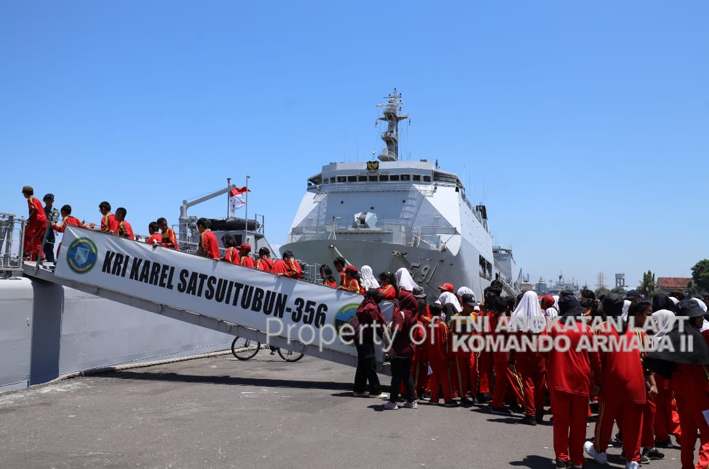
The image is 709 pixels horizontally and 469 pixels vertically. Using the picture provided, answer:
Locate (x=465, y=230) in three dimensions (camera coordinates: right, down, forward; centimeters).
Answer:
(415, -14, 2247)

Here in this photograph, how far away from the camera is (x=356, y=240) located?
21047 millimetres

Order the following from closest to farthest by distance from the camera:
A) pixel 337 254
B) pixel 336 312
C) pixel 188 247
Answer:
1. pixel 336 312
2. pixel 188 247
3. pixel 337 254

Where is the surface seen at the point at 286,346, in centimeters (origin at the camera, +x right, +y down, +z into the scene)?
(-112, 185, 991)

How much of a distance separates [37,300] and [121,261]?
1411 mm

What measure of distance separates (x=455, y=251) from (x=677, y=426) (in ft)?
47.6

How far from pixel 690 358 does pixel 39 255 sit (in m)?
9.17

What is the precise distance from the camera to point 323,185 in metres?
24.4

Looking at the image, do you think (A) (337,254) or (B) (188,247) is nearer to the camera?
(B) (188,247)

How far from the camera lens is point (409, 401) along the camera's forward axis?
310 inches

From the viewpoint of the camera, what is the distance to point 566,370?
5.12 meters

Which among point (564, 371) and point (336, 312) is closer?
point (564, 371)

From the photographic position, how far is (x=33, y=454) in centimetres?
523

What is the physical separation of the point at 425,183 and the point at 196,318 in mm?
14456

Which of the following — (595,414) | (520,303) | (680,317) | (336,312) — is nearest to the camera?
(680,317)

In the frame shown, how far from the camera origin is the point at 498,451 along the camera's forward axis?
18.7ft

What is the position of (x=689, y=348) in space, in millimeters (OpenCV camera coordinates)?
(2624, 892, 4691)

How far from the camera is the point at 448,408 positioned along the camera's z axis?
8.00 metres

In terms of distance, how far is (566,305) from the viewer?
5449 mm

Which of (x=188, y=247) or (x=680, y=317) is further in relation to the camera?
(x=188, y=247)

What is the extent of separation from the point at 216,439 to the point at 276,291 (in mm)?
4188

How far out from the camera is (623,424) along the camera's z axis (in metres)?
5.09

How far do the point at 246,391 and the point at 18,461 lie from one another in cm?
408
